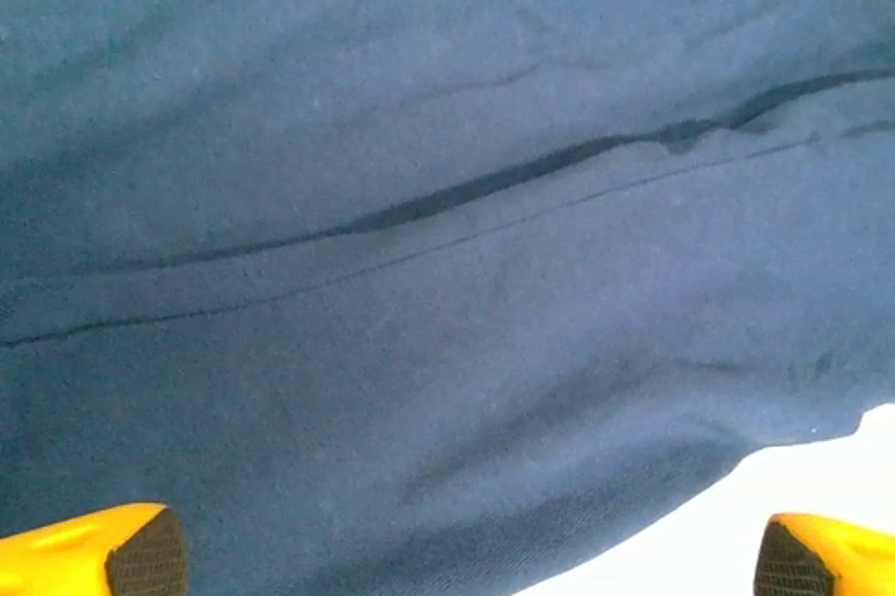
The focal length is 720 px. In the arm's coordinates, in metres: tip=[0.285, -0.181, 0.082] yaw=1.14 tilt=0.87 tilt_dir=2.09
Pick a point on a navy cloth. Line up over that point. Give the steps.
Navy cloth: pixel (440, 168)
Where the gripper would land: (278, 505)
Error right in the picture ≈ 0.037 m
Error up in the picture ≈ 0.083 m
Picture right, in the arm's axes = (cos(yaw), sin(yaw)) = (cos(1.14), sin(1.14)) = (0.418, 0.909)
Picture up, in the arm's axes = (-sin(yaw), cos(yaw)) = (-0.909, 0.418)
Move = error right × picture right + error up × picture up = 0.037 × (0.418, 0.909) + 0.083 × (-0.909, 0.418) = (-0.060, 0.068) m
Goal = tip + move = (0.285, -0.181) + (-0.060, 0.068) = (0.225, -0.113) m
Length of the move = √((-0.060)² + 0.068²) = 0.091 m
Lined up already (within 0.02 m)? 0.091 ≥ 0.02, so no
